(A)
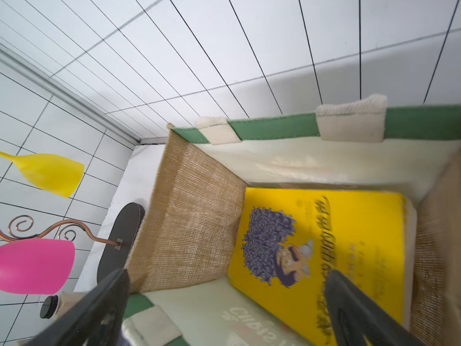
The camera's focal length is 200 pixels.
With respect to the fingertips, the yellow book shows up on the right side of the frame.
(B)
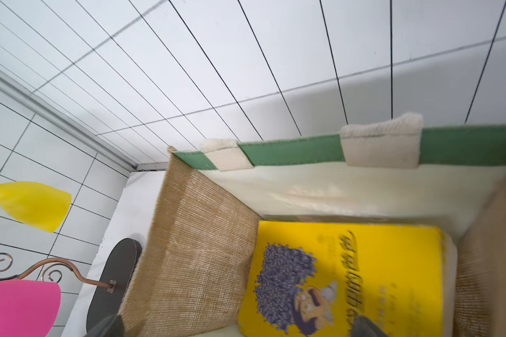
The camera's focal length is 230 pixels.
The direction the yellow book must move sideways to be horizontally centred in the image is left.
